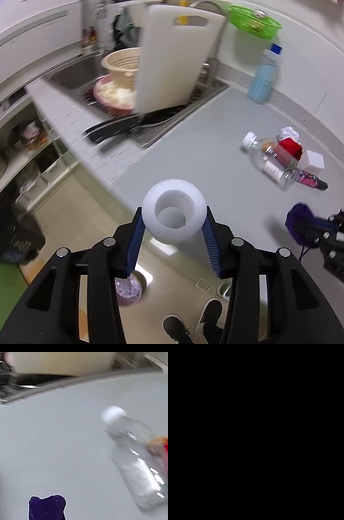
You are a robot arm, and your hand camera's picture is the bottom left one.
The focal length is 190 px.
Tell me the distance from the camera to the surface at (88,354).
=> 0.394 m.
So how far away from us is the surface at (125,383) in this picture?
=> 0.385 m.
what's the real distance the surface at (22,381) to the surface at (125,383)
=> 0.208 m.
